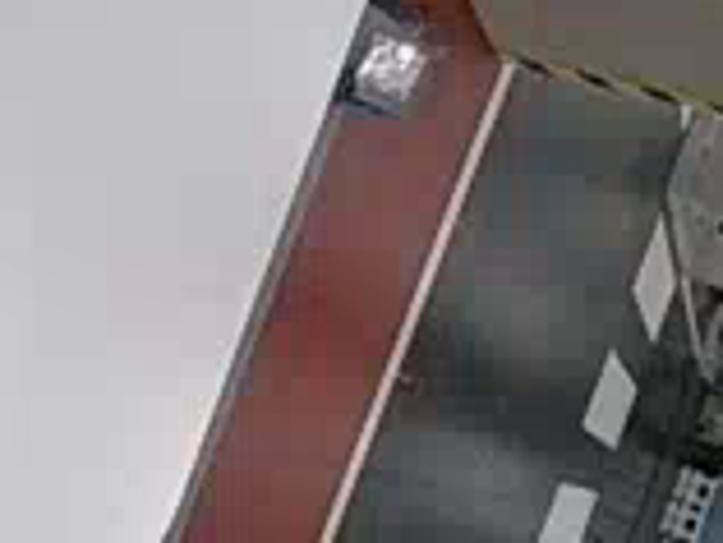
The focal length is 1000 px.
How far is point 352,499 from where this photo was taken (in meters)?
3.090

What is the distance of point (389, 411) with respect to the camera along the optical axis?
3149 mm

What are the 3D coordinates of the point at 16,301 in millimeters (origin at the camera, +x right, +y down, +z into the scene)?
(-127, 11, 368)

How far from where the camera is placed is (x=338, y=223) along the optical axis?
2429 mm

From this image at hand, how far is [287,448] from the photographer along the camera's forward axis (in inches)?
100.65

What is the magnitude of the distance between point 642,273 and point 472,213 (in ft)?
11.794

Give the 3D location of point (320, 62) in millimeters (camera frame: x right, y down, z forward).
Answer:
(-21, -105, 515)

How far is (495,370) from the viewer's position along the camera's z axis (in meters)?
4.114

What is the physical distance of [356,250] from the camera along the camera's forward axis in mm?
2569

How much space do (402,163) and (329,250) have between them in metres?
0.378

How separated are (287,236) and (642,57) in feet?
3.525

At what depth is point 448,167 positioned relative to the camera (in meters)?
2.974

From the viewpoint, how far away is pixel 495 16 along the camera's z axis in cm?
274.2

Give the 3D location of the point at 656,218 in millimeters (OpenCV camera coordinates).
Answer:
(1865, -326, 6389)

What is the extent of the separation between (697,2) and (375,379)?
1348 mm

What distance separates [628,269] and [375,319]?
11.819 feet

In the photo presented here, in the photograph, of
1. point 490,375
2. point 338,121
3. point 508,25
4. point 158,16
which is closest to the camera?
point 158,16

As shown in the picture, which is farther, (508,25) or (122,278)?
(508,25)

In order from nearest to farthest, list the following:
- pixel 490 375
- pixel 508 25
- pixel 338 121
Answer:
pixel 338 121
pixel 508 25
pixel 490 375

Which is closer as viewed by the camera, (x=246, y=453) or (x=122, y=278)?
(x=122, y=278)

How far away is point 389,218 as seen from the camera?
2.691 m

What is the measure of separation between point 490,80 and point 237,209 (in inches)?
105.25

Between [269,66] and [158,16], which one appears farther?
[269,66]
